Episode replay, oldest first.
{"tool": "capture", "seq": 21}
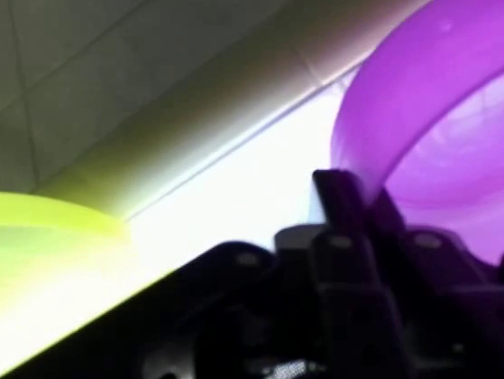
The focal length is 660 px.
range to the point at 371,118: 15.5 cm
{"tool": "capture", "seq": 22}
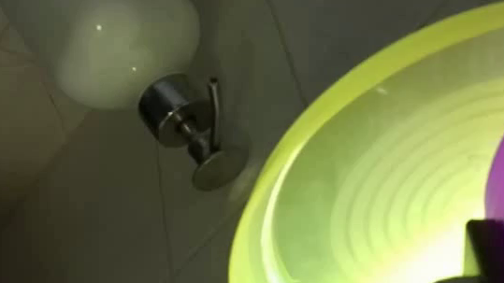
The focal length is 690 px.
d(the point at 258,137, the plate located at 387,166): 12.1 cm
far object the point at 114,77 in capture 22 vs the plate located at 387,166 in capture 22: The point at 114,77 in capture 22
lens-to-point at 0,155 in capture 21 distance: 24.7 cm
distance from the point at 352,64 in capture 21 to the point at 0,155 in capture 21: 13.6 cm
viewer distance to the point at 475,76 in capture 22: 19.3 cm
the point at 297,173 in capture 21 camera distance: 24.0 cm
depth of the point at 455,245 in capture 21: 13.2 cm
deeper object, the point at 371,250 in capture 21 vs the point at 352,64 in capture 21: The point at 352,64 in capture 21
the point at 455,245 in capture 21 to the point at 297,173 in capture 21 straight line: 11.2 cm
